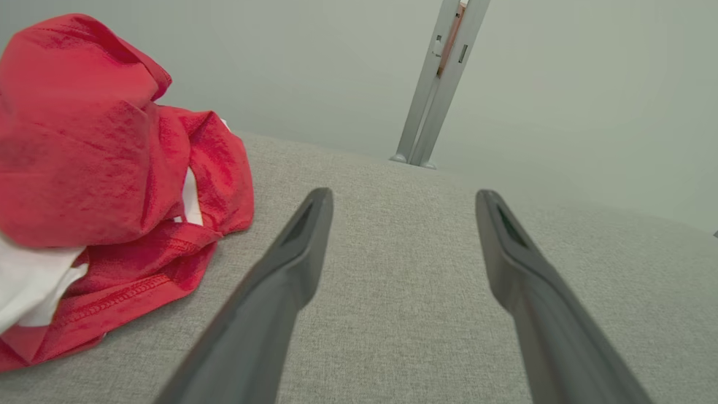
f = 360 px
camera-to-point at (314,313) distance:
24.6 cm
viewer distance to the point at (200,71):
68.9 cm
the point at (709,223) distance to camera:
91.5 cm
